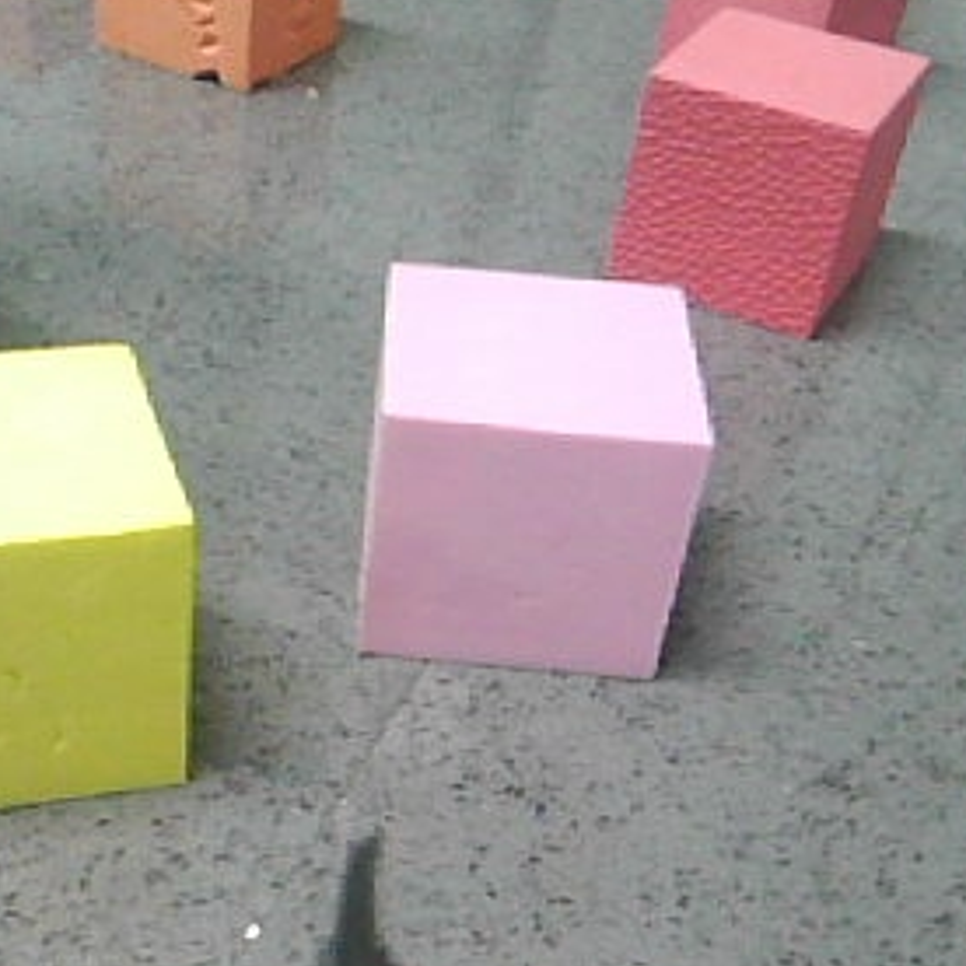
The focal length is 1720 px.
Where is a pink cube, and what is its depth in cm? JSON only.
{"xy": [544, 414], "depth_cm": 32.5}
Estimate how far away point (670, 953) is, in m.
0.304
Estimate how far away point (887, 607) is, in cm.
38.4
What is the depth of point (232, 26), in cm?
56.5
